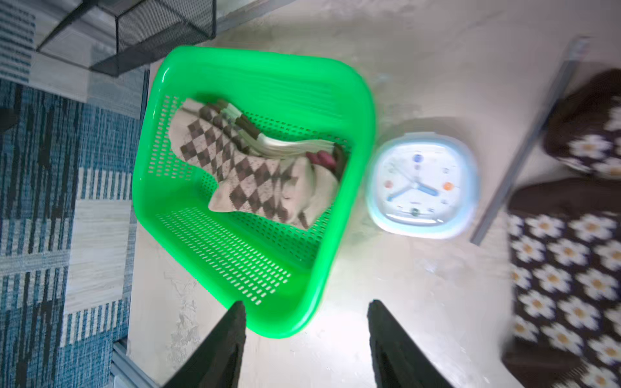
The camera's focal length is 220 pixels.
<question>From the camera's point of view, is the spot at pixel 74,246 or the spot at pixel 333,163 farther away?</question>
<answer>the spot at pixel 74,246</answer>
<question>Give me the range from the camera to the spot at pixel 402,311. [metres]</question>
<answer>0.251 metres</answer>
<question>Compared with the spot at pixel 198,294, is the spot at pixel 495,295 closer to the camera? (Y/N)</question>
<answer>Y</answer>
